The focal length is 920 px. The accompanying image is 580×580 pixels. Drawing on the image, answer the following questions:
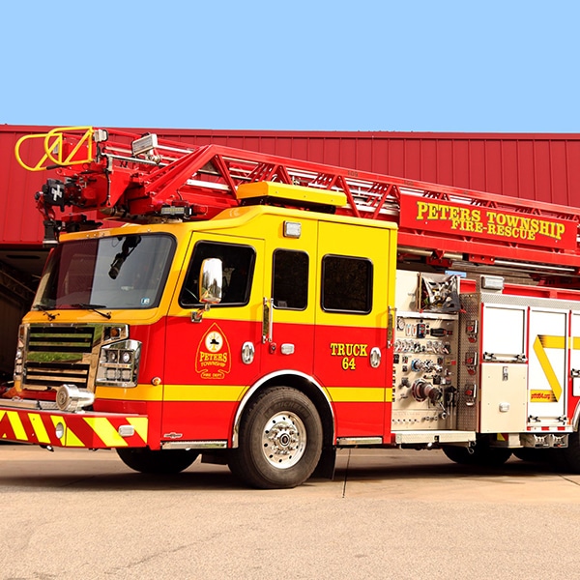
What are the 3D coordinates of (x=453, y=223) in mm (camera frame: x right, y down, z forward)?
(2028, -819, 11430)

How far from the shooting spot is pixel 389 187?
434 inches

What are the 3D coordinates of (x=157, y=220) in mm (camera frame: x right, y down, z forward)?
(-1359, -707, 9445)

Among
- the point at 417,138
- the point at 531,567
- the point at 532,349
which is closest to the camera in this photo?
the point at 531,567

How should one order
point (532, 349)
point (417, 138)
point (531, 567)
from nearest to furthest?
point (531, 567) < point (532, 349) < point (417, 138)

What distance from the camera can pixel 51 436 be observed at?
8.52 metres

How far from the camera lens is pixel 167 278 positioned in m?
8.80

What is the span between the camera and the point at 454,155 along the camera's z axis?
1989 centimetres

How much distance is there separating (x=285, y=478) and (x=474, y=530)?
2565 millimetres

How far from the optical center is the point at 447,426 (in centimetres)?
1082

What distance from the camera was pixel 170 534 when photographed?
6.63m

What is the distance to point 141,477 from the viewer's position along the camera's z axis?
10.6 meters

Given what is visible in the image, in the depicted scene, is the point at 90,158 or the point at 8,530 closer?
the point at 8,530

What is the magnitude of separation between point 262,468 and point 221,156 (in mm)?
3322

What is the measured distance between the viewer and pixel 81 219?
32.8 feet

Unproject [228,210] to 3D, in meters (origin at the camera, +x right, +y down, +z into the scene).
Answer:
(-0.64, -0.83, 9.58)

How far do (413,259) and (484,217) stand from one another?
116 cm

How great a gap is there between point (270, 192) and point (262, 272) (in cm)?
89

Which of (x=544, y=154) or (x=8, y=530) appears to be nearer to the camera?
(x=8, y=530)

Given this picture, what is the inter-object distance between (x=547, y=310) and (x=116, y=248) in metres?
5.52

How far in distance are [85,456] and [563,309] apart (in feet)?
24.0

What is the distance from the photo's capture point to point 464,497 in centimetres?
932

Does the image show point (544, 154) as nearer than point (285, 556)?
No
